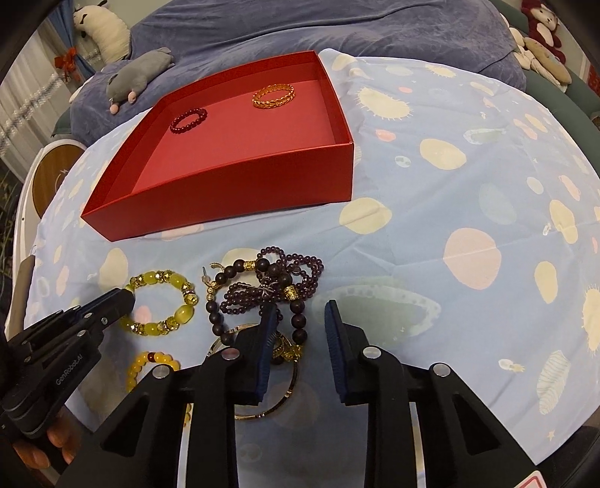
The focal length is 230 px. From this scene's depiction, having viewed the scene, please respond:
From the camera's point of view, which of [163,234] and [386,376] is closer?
[386,376]

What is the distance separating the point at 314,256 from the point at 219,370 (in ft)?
0.289

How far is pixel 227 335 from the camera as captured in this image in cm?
12.5

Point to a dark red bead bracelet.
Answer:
(188, 119)

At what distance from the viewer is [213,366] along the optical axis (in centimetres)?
6.9

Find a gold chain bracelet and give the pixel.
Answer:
[273, 95]

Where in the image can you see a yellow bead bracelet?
(164, 300)

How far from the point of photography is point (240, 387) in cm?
6.5

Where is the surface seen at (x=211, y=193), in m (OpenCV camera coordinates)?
(-0.058, -0.038, 0.140)

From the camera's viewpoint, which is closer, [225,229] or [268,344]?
[268,344]

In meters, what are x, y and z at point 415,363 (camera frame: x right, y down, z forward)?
(0.061, 0.060, 0.104)

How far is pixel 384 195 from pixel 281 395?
145 millimetres

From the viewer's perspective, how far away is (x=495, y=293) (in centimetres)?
10.9

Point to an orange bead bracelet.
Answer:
(149, 369)

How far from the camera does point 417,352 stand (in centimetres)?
10.6

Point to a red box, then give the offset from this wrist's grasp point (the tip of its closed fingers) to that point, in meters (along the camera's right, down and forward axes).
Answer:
(240,195), offset (-0.041, -0.073, 0.016)

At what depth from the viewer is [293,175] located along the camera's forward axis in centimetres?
13.1

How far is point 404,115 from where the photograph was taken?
19.7 cm

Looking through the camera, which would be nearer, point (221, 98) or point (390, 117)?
point (390, 117)

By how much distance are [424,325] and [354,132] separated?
0.167 meters

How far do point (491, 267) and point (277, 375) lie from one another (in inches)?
5.96

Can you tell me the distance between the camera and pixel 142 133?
22.4 centimetres

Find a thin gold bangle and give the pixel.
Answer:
(270,390)
